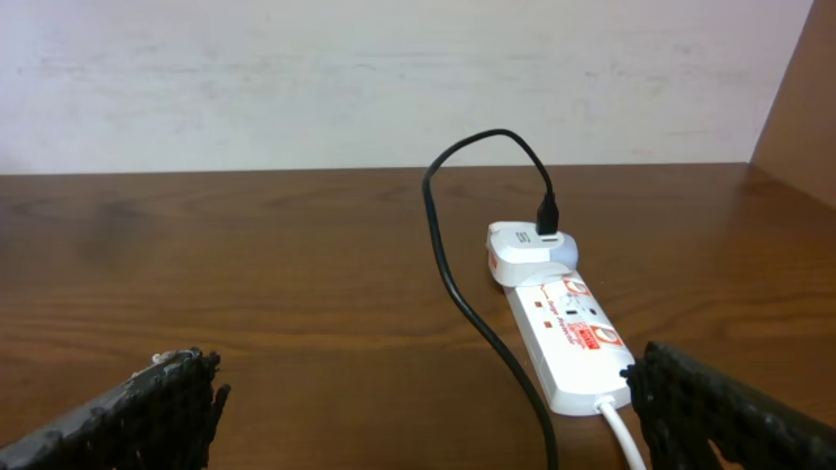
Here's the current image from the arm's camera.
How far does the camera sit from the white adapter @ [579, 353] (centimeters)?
Along the camera's viewing axis, the white adapter @ [579, 353] is 28.7 cm out.
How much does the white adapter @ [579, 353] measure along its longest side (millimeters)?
Based on the photo, the length of the white adapter @ [579, 353] is estimated at 153 mm.
